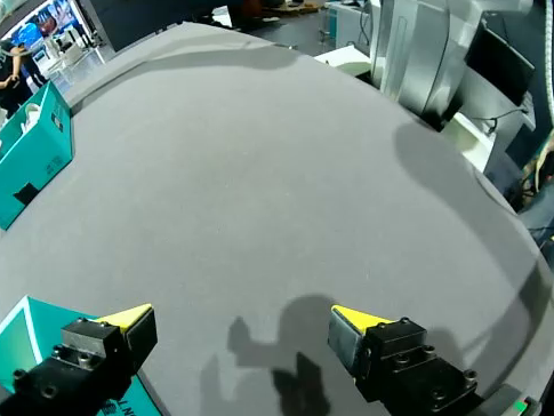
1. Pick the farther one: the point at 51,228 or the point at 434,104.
The point at 434,104.
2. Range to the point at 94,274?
~0.270 m.
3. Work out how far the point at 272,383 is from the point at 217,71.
~0.607 m.
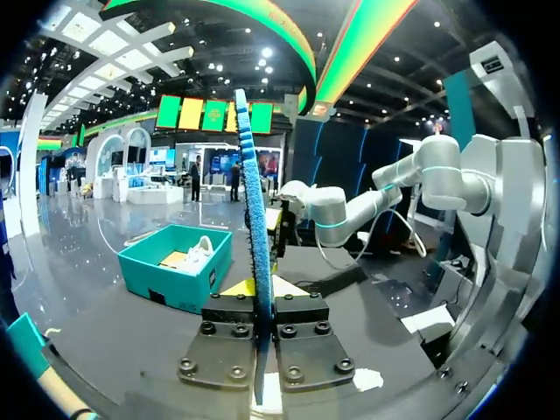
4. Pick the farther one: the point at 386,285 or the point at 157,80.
The point at 157,80.
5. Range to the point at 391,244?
~2.804 m.
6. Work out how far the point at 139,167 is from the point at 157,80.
~3.616 m.
